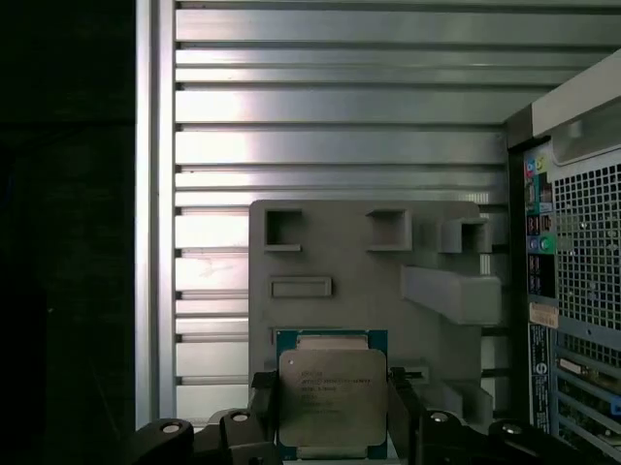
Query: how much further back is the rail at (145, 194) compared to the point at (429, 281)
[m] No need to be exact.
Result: 0.07
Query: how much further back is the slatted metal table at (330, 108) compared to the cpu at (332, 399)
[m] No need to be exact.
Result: 0.22
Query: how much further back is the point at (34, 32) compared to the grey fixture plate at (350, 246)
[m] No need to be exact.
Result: 0.83
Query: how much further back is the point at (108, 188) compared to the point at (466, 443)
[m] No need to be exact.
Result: 1.08
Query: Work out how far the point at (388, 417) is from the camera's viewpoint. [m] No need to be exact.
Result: 0.15
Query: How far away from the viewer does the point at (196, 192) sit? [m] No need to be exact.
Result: 0.36
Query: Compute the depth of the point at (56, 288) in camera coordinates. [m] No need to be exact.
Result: 1.17
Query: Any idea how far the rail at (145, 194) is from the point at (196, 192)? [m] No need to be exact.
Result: 0.05
